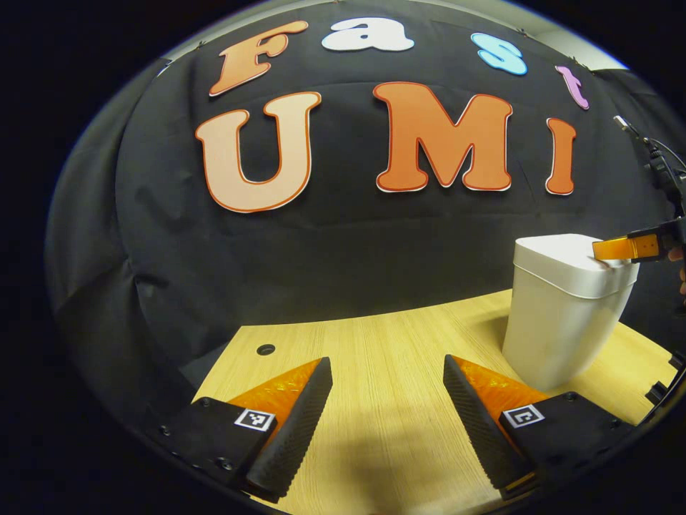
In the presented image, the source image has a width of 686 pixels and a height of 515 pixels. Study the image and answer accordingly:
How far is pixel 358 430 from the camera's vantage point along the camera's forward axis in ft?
0.93

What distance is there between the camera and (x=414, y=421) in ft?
0.91

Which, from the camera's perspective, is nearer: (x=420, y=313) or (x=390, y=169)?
(x=390, y=169)

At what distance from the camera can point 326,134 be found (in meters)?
0.41

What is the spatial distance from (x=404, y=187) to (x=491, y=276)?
38.4 centimetres

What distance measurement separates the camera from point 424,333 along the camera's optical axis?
527mm

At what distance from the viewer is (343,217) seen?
19.00 inches

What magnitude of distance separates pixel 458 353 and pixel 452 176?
470mm

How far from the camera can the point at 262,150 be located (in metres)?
0.42

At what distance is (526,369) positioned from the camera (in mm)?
299

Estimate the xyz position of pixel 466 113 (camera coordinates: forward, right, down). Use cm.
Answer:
(37.3, 26.4, -38.9)

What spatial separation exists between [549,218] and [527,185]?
5.87 inches

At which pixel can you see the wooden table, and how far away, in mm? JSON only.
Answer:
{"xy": [386, 336], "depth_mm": 540}

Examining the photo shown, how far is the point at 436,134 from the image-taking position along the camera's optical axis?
399 mm

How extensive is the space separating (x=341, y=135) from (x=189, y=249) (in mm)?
479

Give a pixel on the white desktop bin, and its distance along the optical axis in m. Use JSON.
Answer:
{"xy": [558, 328], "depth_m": 0.214}

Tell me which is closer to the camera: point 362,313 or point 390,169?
point 390,169

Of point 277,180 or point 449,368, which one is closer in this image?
point 449,368

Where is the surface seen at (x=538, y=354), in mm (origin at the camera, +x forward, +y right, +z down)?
(265, 344, 204)
